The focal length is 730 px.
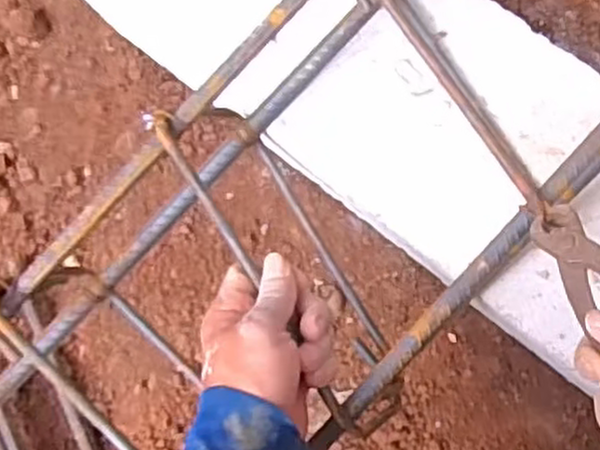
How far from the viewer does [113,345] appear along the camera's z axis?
2.487ft

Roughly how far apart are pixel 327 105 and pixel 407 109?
63 millimetres

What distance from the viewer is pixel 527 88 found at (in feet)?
1.821

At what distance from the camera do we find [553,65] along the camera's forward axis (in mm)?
556

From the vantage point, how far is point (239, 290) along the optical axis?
1.556 ft

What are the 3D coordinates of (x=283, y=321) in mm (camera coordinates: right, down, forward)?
(-7, 58, 449)

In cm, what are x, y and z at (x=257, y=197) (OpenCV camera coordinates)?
(-3.5, -2.5, 70.2)

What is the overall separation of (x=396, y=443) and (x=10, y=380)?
0.300 m

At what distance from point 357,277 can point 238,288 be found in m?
0.207

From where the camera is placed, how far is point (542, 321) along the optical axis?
1.701ft

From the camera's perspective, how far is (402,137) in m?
0.571

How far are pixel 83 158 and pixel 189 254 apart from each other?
7.29 inches

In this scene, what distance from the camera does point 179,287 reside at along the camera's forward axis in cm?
72.8

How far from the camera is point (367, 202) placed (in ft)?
1.887

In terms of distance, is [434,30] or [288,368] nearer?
[288,368]

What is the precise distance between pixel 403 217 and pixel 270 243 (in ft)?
0.532

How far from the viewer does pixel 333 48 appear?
57.1 centimetres

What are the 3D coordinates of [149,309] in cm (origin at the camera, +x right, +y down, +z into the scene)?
(-13.4, 8.0, 73.8)

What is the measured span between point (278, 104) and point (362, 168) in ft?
0.261
